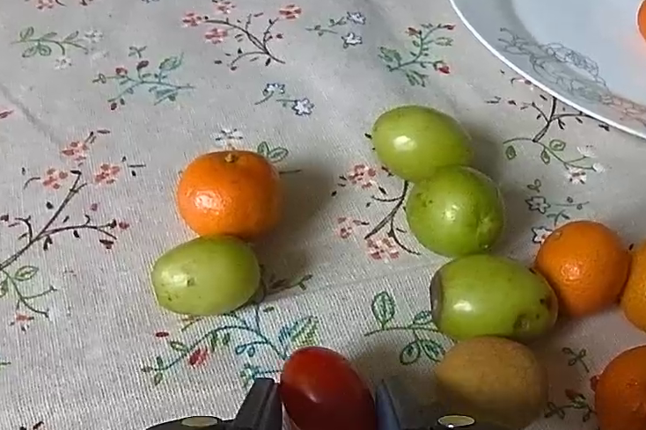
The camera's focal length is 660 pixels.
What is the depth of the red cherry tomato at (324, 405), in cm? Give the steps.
Real size ≈ 1.9 cm
Edges: (296, 427), (360, 378)
Size in the image = sqrt((360 - 296)^2 + (427 - 378)^2) = 81 px
Distance from the camera = focal length * real size / size in the image = 660 * 1.9 / 81 = 15.5 cm
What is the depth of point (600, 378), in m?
0.173
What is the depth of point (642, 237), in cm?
22.6
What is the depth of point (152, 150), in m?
0.237
